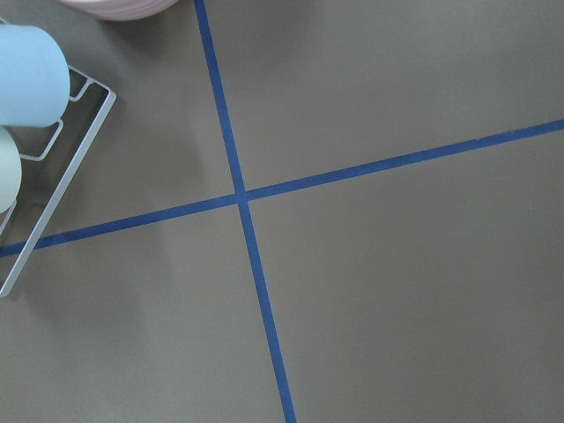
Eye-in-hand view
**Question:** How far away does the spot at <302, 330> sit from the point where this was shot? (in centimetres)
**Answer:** 39.4 centimetres

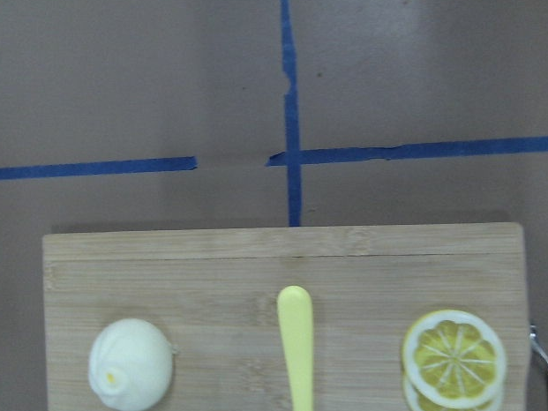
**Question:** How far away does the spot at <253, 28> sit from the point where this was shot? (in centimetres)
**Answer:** 29.4 centimetres

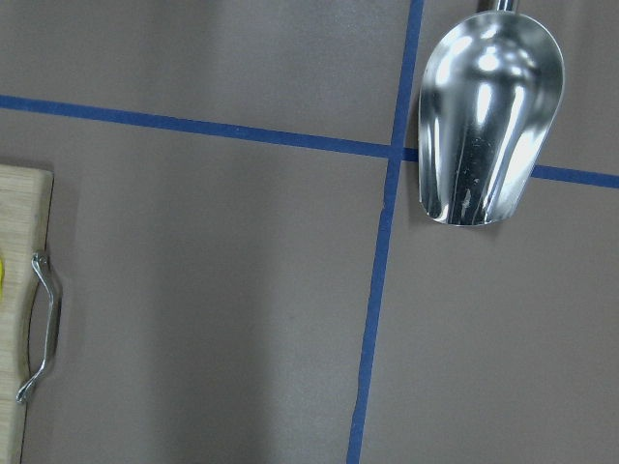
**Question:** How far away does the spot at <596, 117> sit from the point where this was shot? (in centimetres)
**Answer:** 34.4 centimetres

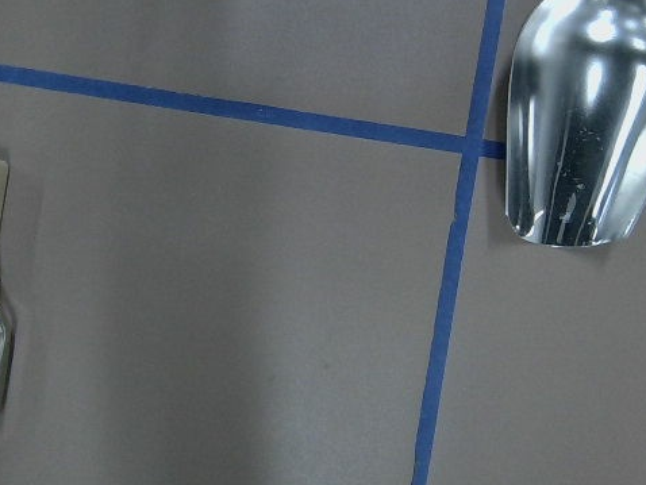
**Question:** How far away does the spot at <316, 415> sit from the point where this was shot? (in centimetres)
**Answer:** 36.8 centimetres

